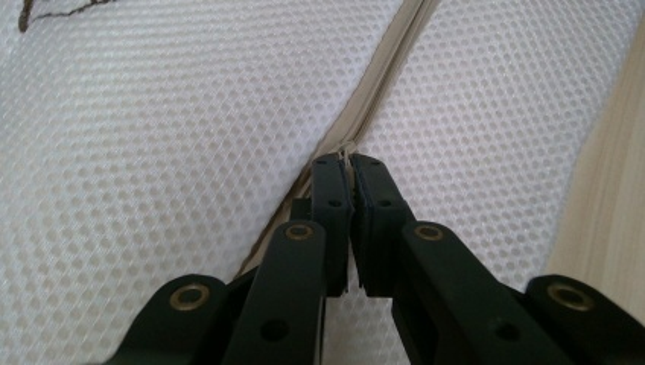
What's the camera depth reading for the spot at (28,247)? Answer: about 0.099 m
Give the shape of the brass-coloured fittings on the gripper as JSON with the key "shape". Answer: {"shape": "ring"}
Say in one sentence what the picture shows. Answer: The picture shows a black gripper with its fingertips at a beige zipper on a white mesh item.
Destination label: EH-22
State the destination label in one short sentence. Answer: The destination label is EH-22.
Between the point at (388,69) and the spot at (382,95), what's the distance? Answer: about 0.011 m
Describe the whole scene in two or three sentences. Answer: A black two-fingered gripper reaches in from the bottom of the view and its tips close around a beige zipper on white mesh fabric. The zipper runs diagonally up toward the top of the picture. A light wood-like surface is visible along the right side, and a dark, thin cord-like piece lies in the top left corner.
